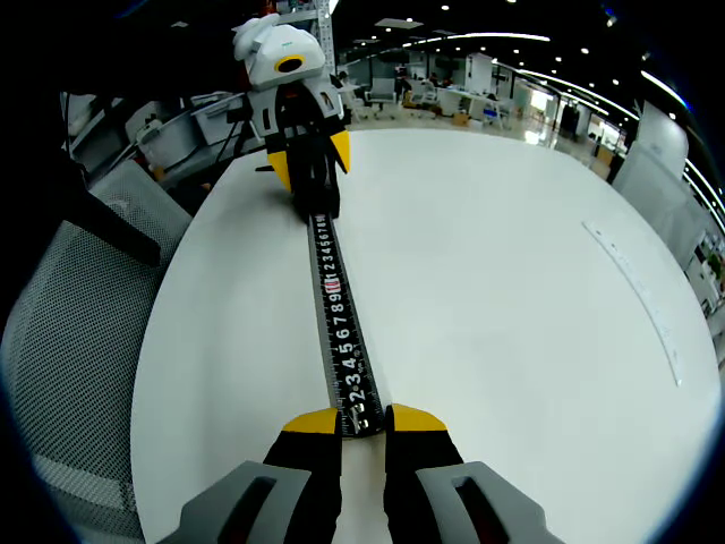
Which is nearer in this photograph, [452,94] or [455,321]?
[455,321]

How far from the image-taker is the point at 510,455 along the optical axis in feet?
0.333

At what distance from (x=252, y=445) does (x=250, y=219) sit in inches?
9.57

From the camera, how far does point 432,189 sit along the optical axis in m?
0.278

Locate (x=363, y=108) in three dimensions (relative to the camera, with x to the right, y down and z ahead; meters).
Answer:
(-0.054, -3.154, 3.308)

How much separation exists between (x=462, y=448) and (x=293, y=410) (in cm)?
10.4

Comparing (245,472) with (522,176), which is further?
(522,176)

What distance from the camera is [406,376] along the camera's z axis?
0.461 ft

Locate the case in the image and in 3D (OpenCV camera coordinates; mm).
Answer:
[309, 188], at (-57, -102, 224)

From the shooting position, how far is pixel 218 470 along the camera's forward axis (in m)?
0.098

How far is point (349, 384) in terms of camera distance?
0.421 ft

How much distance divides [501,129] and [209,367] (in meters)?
4.822

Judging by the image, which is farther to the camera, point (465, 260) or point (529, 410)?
point (465, 260)

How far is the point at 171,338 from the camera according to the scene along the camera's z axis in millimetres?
159

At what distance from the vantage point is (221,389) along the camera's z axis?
0.135 metres

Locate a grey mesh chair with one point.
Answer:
(68, 339)

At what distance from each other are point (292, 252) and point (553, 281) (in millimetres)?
255

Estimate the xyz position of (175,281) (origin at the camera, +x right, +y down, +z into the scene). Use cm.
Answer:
(-20.9, -0.9, 20.2)

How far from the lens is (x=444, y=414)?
12.4 cm
